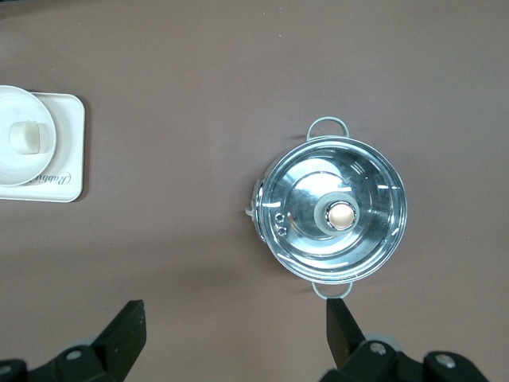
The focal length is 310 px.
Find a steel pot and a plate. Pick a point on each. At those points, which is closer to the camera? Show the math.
Steel pot: pixel (328, 211), depth: about 46.1 cm
Plate: pixel (20, 107), depth: about 62.3 cm
Comparison: 46.1 < 62.3
Closer: steel pot
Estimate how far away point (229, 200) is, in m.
0.635
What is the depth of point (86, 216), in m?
0.640
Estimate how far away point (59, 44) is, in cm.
62.4
